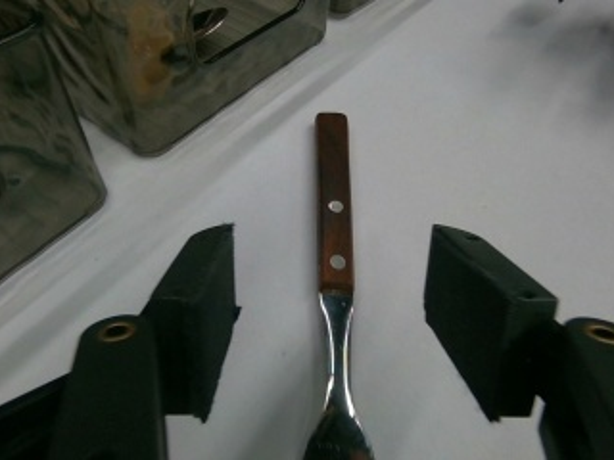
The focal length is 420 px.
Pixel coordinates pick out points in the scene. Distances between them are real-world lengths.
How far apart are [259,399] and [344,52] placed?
207 millimetres

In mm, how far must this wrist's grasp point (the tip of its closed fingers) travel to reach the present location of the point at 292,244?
57

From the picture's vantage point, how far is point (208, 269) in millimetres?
79

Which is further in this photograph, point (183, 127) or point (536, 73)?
point (536, 73)

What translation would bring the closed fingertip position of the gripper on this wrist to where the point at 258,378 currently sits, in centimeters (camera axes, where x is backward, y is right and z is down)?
(-2.3, -2.3, 4.2)

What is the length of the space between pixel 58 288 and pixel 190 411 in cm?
10.3

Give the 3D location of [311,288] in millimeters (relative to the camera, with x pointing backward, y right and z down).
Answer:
(-158, 2, 22)

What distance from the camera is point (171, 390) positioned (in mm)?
71

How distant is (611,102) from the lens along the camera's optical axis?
25.2 cm

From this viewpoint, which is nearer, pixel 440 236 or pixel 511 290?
pixel 511 290

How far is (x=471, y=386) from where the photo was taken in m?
0.082

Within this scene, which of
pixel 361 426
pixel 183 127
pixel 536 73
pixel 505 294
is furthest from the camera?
pixel 536 73

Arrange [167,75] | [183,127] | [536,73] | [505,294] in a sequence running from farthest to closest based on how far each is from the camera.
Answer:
[536,73]
[183,127]
[167,75]
[505,294]

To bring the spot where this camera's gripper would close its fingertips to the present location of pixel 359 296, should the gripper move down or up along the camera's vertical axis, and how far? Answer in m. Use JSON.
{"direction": "down", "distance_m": 0.019}

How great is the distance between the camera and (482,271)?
78 mm

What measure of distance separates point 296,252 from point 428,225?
60mm

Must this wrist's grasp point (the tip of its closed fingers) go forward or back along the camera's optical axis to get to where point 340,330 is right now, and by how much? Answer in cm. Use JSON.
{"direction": "forward", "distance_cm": 3.4}

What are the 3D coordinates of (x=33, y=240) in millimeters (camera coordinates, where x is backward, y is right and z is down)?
(-149, -101, 4)

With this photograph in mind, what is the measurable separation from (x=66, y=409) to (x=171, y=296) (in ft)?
0.077

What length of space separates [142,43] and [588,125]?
0.234 m

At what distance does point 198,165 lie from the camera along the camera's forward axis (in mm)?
188

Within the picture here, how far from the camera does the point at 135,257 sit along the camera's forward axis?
0.158 meters

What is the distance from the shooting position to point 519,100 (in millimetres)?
243

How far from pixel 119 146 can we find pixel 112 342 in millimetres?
152

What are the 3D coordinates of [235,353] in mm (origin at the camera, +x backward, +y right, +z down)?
(-140, -24, 42)

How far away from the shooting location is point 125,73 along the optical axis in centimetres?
15.3

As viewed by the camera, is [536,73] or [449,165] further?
[536,73]
